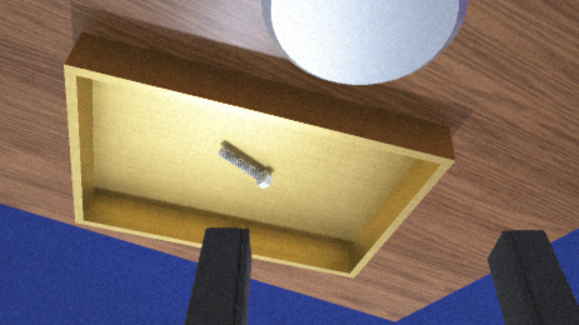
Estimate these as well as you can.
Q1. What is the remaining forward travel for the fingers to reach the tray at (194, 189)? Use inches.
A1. about 8.1 in

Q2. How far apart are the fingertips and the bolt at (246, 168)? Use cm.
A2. about 28.9 cm

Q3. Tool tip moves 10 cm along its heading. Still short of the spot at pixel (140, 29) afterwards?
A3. yep

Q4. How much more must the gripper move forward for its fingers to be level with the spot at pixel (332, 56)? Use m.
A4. about 0.085 m

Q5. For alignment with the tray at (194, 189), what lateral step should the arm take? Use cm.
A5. left: 11.1 cm

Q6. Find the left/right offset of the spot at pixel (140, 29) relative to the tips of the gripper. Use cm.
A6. left: 12.1 cm

